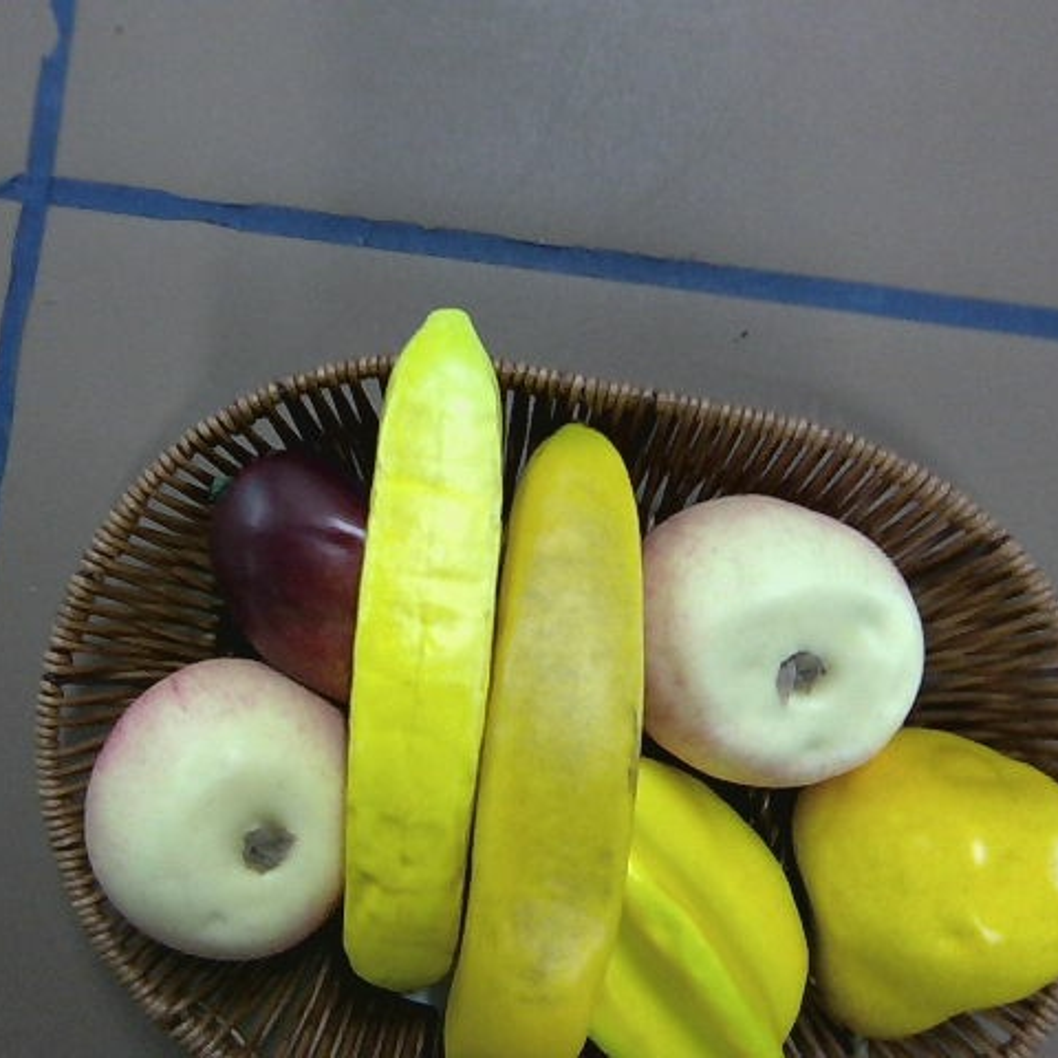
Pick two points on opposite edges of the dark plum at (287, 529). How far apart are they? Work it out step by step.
True size ≈ 6.2 cm
Endpoints: (274, 666), (295, 449)
Size in pixels = sqrt((295 - 274)^2 + (666 - 449)^2) = 218 px
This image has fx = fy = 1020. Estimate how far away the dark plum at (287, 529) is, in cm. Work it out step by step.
Distance = focal length * true size / size in pixels = 1020 * 6.2 / 218 = 29.0 cm
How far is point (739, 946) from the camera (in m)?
0.269
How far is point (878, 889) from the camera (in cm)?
26.3
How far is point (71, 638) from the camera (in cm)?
30.6
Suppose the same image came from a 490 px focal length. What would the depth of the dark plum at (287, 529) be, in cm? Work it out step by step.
Distance = focal length * true size / size in pixels = 490 * 6.2 / 218 = 13.9 cm
